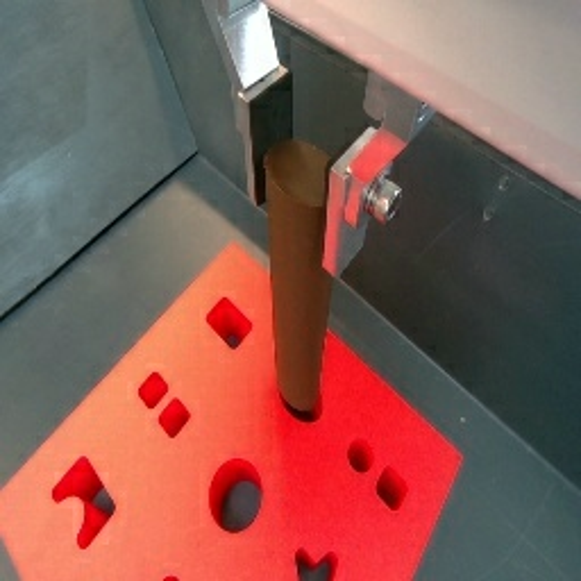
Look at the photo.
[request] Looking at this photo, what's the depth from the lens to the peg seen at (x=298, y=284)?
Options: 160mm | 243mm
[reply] 160mm
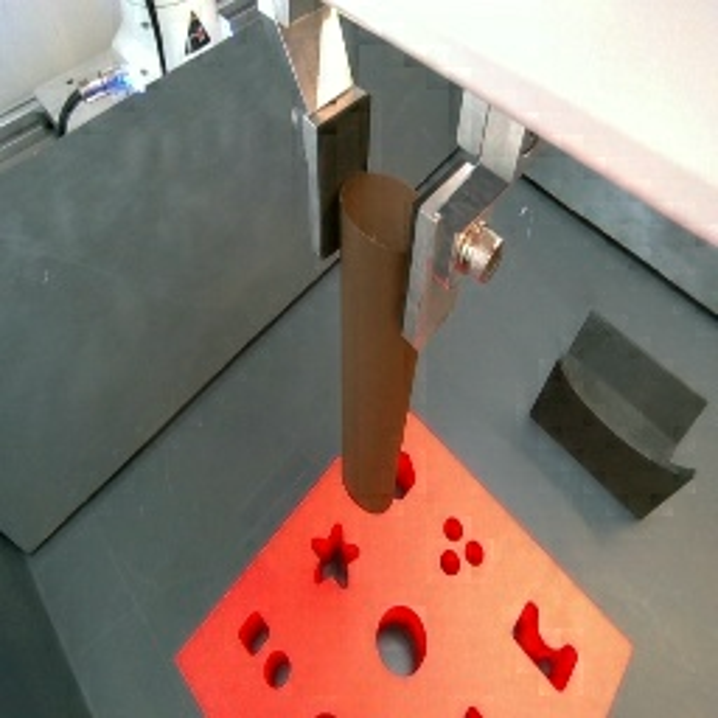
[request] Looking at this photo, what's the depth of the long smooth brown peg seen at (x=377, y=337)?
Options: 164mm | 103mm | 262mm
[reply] 164mm
